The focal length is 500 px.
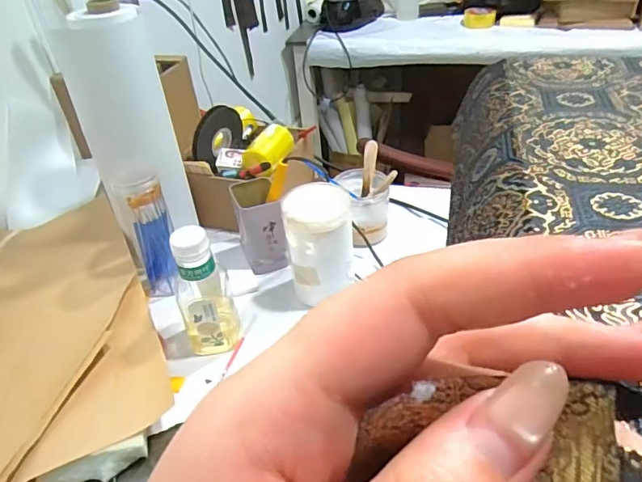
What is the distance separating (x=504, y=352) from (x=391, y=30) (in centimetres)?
169.8

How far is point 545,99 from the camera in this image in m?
0.255

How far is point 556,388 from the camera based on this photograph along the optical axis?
0.089 meters

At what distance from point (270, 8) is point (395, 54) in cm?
41.6

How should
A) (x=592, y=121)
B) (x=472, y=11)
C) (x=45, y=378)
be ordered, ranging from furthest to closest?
1. (x=472, y=11)
2. (x=45, y=378)
3. (x=592, y=121)

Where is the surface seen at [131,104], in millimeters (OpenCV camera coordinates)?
(-234, -168, 613)

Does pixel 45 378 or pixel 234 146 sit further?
pixel 234 146

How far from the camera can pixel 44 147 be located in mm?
766

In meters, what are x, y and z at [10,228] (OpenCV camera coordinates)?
(-0.453, -0.018, 0.726)

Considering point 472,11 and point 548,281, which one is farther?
point 472,11

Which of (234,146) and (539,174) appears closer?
(539,174)

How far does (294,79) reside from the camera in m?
1.726

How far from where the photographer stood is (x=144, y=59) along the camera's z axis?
61.3 centimetres

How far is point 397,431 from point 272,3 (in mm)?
1658

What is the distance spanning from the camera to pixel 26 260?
693 millimetres

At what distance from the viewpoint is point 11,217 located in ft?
2.396

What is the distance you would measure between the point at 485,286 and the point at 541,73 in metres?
0.233

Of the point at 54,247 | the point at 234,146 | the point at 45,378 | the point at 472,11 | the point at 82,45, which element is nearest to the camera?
the point at 82,45

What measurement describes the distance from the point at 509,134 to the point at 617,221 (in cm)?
7.3

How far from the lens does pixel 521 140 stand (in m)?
0.224

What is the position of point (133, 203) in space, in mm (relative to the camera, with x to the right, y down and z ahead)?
(-227, -45, 601)

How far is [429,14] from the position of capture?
1.711m

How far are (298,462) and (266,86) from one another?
1.567 m
